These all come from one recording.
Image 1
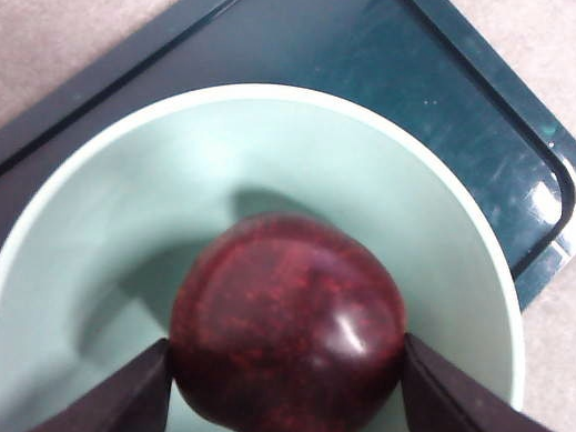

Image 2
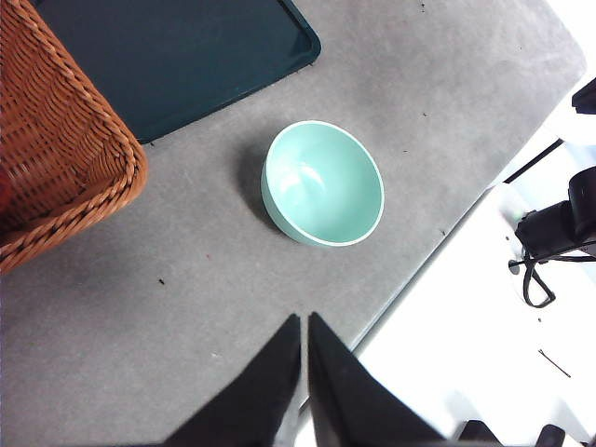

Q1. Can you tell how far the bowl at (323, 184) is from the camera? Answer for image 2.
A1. roughly 17.1 inches

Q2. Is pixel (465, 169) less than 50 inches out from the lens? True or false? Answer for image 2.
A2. true

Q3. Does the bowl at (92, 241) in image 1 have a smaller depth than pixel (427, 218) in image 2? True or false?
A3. true

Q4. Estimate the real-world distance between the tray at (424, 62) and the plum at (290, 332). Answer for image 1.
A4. roughly 5.4 inches

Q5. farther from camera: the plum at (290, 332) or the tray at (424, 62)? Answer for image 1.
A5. the tray

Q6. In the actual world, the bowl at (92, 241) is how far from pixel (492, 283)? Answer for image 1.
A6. roughly 4.1 inches

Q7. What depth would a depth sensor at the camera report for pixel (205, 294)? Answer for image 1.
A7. roughly 4.4 inches

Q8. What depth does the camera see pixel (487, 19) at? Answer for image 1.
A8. roughly 8.3 inches

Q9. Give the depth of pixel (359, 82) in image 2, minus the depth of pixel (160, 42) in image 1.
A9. 13.0 inches

